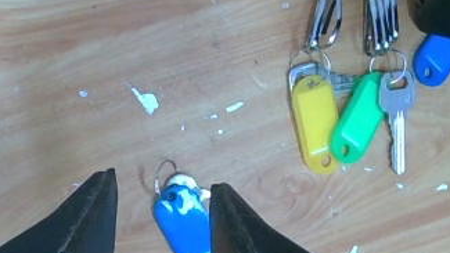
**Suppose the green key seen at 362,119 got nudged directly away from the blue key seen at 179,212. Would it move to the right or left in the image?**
right

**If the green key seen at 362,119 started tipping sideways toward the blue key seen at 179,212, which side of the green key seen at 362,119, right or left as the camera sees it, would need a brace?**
left

